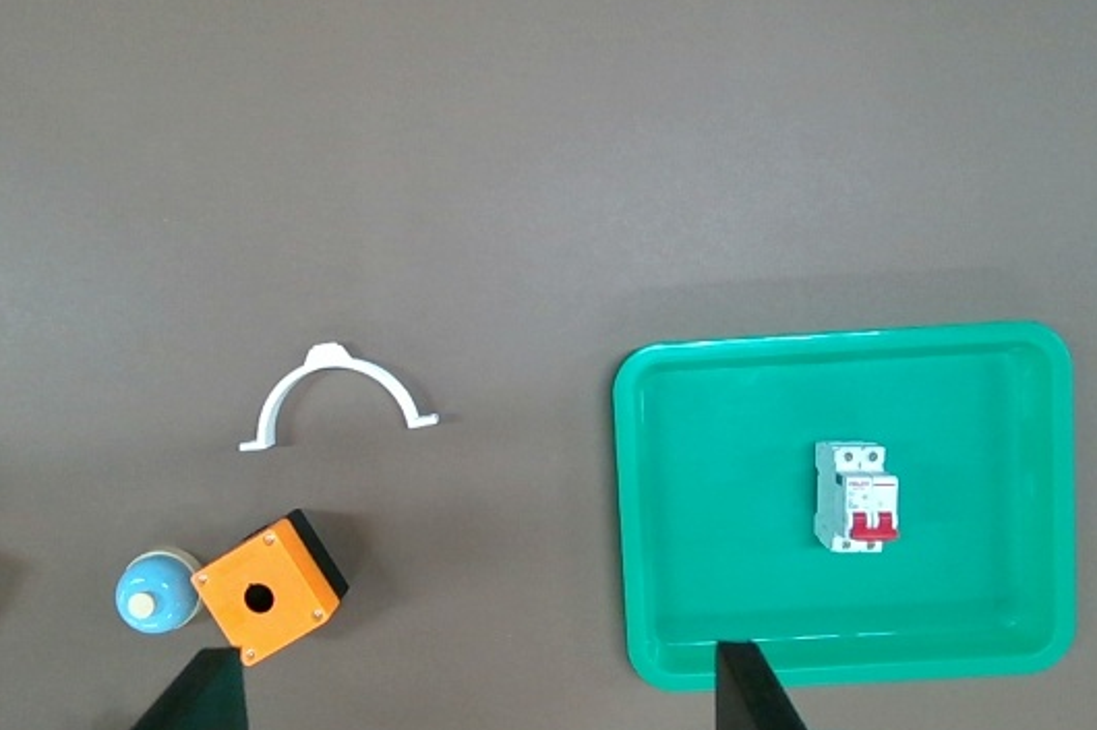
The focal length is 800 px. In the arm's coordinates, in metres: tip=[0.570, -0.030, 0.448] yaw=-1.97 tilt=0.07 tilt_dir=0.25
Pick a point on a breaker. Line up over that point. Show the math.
Breaker: at (855, 520)
Going straight down, the gripper lands at: (540, 411)
Offset right in the picture ≈ 0.216 m
Offset up in the picture ≈ -0.070 m
Picture right, in the arm's axes = (cos(yaw), sin(yaw)) = (cos(-1.97), sin(-1.97)) = (-0.389, -0.921)
Picture up, in the arm's axes = (-sin(yaw), cos(yaw)) = (0.921, -0.389)
Move = offset right × picture right + offset up × picture up = 0.216 × (-0.389, -0.921) + (-0.070) × (0.921, -0.389) = (-0.148, -0.172) m
Target = tip + move = (0.570, -0.030) + (-0.148, -0.172) = (0.422, -0.202) m
Distance to move = √((-0.148)² + (-0.172)²) = 0.227 m
Lined up to begin with (within 0.02 m)? 0.227 ≥ 0.02, so no
